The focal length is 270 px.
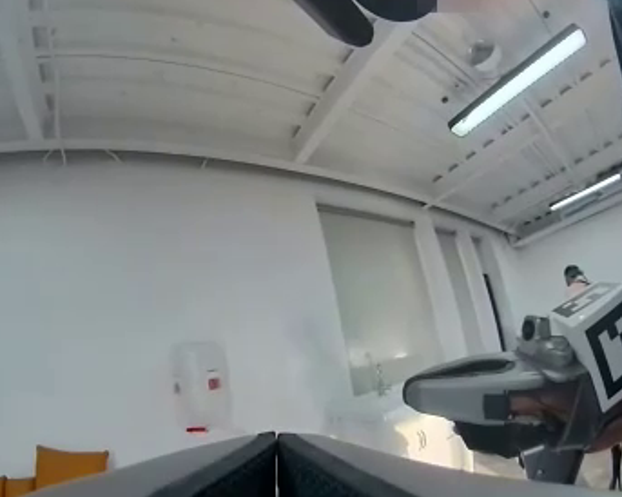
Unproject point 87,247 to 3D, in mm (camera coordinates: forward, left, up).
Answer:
(1473, 1457, 65)

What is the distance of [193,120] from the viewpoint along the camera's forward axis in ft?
6.66

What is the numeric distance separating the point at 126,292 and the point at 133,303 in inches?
3.46

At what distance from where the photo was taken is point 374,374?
2.40 metres

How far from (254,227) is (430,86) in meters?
1.89

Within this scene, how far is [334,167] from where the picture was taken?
9.095 ft

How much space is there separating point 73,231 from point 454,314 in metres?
3.93

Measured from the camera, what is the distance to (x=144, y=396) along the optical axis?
1.27 m

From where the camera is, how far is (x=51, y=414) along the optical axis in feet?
3.09

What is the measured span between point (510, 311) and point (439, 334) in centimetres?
200.3

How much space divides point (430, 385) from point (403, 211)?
3.53 metres

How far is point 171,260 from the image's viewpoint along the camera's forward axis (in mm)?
1732

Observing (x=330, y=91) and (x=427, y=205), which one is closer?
(x=330, y=91)

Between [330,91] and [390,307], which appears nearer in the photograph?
[330,91]

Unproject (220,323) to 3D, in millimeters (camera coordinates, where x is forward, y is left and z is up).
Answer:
(1714, 607, -497)

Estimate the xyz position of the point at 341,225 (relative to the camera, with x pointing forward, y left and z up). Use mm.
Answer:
(2994, -331, 246)

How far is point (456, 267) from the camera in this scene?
4.02 metres

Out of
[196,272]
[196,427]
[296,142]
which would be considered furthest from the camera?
[296,142]

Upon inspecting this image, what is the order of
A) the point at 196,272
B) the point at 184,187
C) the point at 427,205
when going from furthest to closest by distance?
1. the point at 427,205
2. the point at 184,187
3. the point at 196,272

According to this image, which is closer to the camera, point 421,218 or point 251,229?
point 251,229

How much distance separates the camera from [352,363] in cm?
231.4

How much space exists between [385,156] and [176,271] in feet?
7.81

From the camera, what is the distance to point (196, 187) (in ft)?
6.86
